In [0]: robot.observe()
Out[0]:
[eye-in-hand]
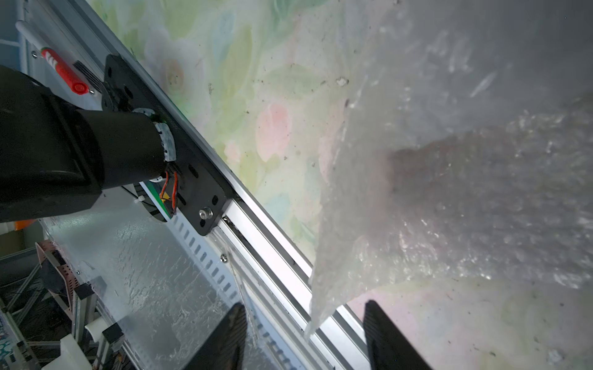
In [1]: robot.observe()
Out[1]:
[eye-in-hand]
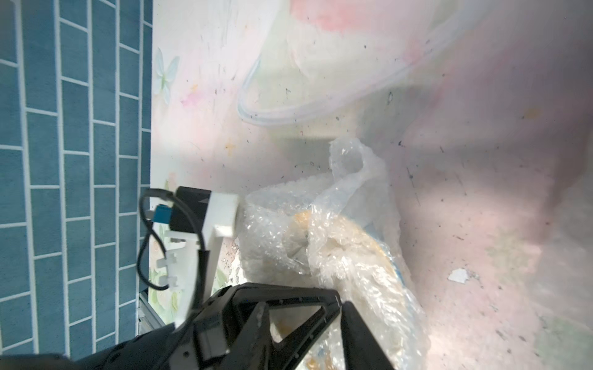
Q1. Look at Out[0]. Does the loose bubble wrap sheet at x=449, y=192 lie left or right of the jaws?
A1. right

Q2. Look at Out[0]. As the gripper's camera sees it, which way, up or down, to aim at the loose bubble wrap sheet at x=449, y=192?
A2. up

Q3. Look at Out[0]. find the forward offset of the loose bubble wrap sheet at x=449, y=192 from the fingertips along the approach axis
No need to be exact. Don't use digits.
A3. two inches

